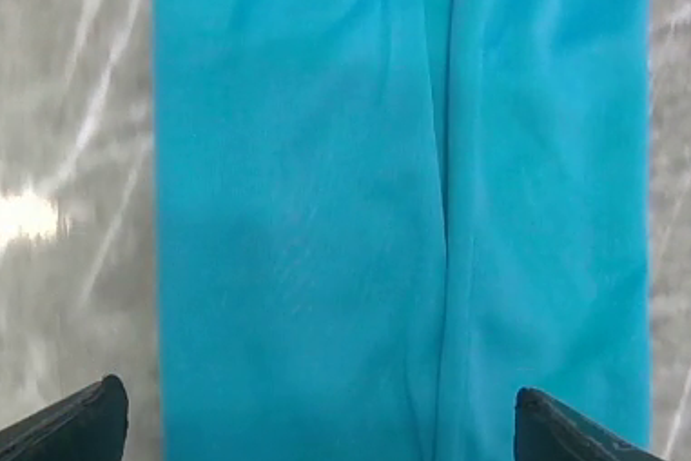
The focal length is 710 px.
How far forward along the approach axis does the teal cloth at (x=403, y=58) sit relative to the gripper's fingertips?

0.168 m

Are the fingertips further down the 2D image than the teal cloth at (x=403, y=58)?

yes

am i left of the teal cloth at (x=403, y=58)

yes

